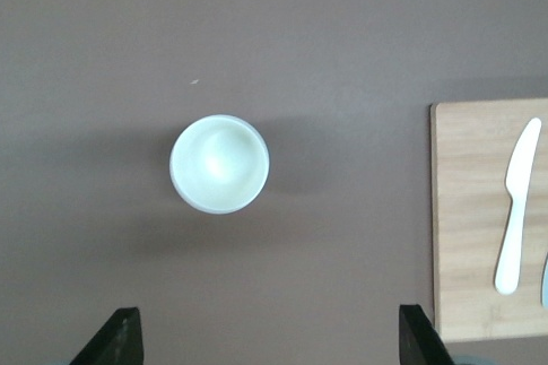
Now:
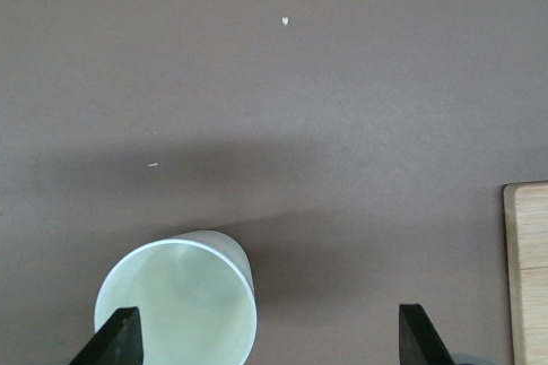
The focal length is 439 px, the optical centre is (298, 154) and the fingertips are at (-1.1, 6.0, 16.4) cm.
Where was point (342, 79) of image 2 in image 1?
[325, 28]
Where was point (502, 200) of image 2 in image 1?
[429, 113]
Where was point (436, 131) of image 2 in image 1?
[387, 66]
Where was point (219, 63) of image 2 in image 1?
[241, 13]
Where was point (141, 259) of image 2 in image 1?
[196, 131]
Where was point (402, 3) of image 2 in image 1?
out of view
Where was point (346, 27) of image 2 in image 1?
out of view
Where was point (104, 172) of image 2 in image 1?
[161, 86]
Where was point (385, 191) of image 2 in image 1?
[352, 105]
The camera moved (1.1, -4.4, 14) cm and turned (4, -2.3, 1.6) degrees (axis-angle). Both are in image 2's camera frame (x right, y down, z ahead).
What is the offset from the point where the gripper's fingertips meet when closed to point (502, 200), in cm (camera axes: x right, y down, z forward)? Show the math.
Same point in image 1: (429, 113)
Lens distortion: small
Corrected for the turn = (429, 113) rotated by (-4, 2.3, -1.6) degrees = (447, 140)
Parallax in y = 140 - 200 = -60 px
Pixels from centre = 140 - 154 = -14 px
Depth = (focal length · move down - pixels from centre · move ahead) / parallax = (439 · (-4.4) - (-14) · 14) / (-60) = (-1931.6 - (-196)) / (-60) = -1735.6 / (-60) = 28.9 cm
Right of the camera = (x - centre x) · depth / focal length = (502 - 298) · 28.9 / 439 = 13.4 cm
Down from the camera = (y - centre y) · depth / focal length = (200 - 154) · 28.9 / 439 = 3.0 cm
Offset = (right, down, depth) - fingertips = (13.4, 3.0, 28.9) - (-1.1, 6.0, 16.4) = (14.5, -3.0, 12.5) cm
Is that point where the fingertips would close? no
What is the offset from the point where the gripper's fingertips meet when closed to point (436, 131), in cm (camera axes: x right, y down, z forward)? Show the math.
Same point in image 1: (387, 66)
Lens distortion: small
Corrected for the turn = (387, 66) rotated by (-4, 2.3, -1.6) degrees = (402, 94)
Parallax in y = 94 - 131 = -37 px
Pixels from centre = 94 - 154 = -60 px
Depth = (focal length · move down - pixels from centre · move ahead) / parallax = (439 · (-4.4) - (-60) · 14) / (-37) = (-1931.6 - (-840)) / (-37) = -1091.6 / (-37) = 29.5 cm
Right of the camera = (x - centre x) · depth / focal length = (436 - 298) · 29.5 / 439 = 9.3 cm
Down from the camera = (y - centre y) · depth / focal length = (131 - 154) · 29.5 / 439 = -1.5 cm
Offset = (right, down, depth) - fingertips = (9.3, -1.5, 29.5) - (-1.1, 6.0, 16.4) = (10.4, -7.5, 13.1) cm
Is that point where the fingertips would close? no
